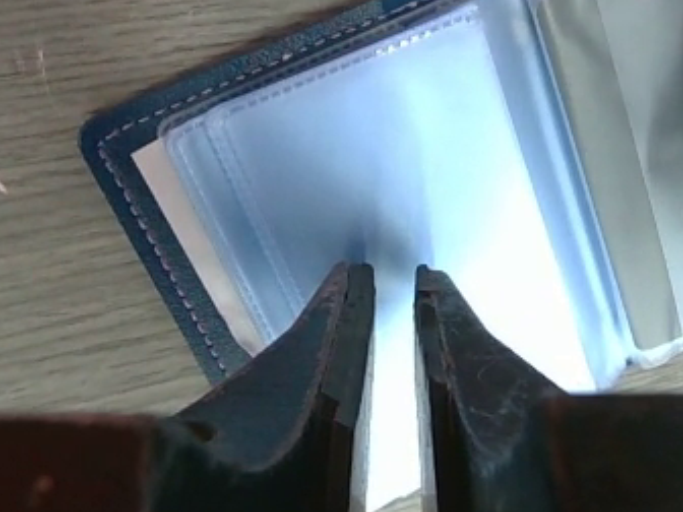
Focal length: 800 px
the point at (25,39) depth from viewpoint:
131 mm
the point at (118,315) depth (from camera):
154 mm
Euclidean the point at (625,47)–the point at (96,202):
101 mm
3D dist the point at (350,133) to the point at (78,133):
47 mm
